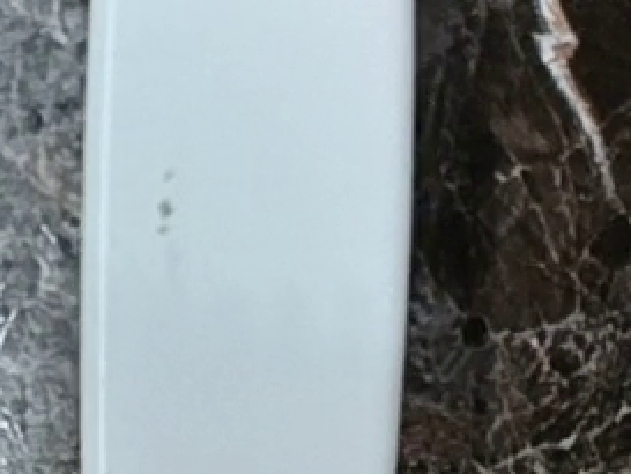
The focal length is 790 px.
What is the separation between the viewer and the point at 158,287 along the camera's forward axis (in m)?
0.07

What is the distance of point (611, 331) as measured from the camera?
0.313ft

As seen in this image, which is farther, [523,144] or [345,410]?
[523,144]

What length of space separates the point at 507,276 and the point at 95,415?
2.05 inches

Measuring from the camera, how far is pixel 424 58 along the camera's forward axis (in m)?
0.09

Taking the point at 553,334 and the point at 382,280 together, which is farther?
the point at 553,334

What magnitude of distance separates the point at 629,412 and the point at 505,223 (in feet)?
0.10

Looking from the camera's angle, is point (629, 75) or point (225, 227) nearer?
point (225, 227)

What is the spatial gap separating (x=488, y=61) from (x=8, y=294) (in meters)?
0.07

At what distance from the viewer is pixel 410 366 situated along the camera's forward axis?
0.10m

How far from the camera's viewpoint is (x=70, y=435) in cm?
9.5

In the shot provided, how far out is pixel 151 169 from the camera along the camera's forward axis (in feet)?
0.21

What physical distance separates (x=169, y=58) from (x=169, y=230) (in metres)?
0.01

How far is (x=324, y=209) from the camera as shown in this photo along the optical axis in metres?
0.07

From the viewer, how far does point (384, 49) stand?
2.60 inches

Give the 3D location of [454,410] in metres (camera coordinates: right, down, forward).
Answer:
(0.017, 0.021, 0.096)

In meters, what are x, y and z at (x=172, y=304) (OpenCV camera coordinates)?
(-0.012, 0.006, 0.066)

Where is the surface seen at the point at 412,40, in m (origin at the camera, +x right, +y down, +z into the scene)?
(0.009, -0.017, 0.067)

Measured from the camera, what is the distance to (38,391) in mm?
95
